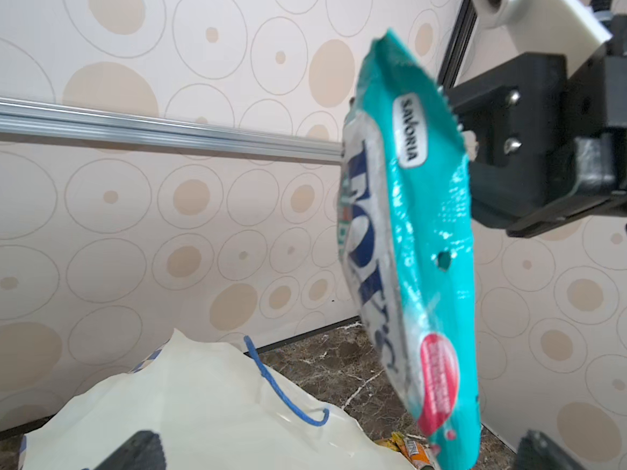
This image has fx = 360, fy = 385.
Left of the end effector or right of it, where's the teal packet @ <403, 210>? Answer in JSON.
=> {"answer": "right"}
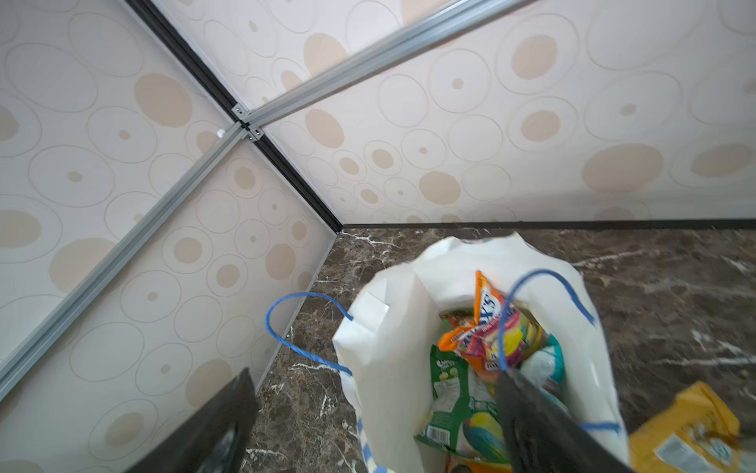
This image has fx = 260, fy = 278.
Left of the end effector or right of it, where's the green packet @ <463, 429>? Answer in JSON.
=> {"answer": "right"}
